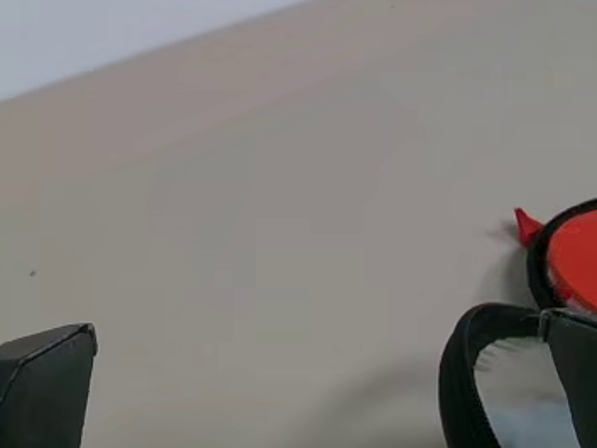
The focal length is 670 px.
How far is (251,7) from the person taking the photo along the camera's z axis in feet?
2.293

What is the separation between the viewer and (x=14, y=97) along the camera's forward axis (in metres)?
0.558

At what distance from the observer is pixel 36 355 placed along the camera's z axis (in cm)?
7.7

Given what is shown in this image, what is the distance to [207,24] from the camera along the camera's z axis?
67.0 centimetres

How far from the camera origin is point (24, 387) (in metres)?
0.072
